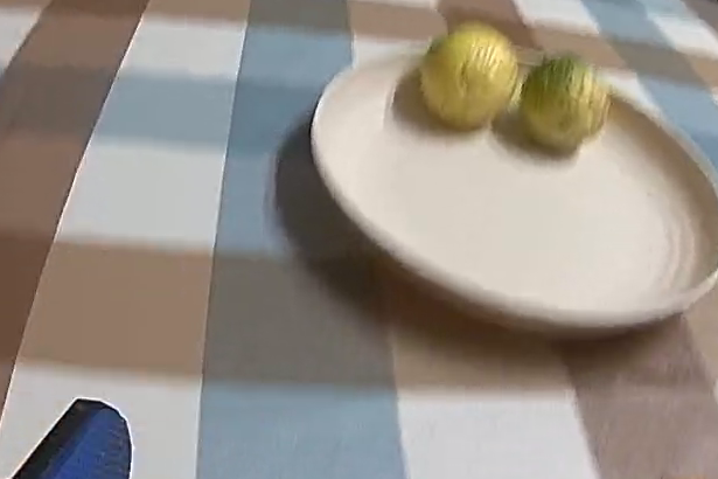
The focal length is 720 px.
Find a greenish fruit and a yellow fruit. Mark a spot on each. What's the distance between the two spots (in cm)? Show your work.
Greenish fruit: pixel (564, 102), depth ≈ 36.1 cm
Yellow fruit: pixel (467, 76), depth ≈ 35.5 cm
Gap in the image plane ≈ 5.1 cm
Depth gap = 36.1 - 35.5 = 0.6 cm
Total distance = sqrt(gap in the image plane^2 + depth gap^2) = sqrt(5.1^2 + 0.6^2) = 5.1 cm
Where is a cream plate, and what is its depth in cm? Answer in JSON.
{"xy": [541, 228], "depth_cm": 32.7}
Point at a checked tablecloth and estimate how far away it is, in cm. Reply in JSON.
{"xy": [214, 216], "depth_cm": 28.9}
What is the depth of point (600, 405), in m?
0.26
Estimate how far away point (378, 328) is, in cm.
26.3
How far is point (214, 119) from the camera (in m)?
0.34
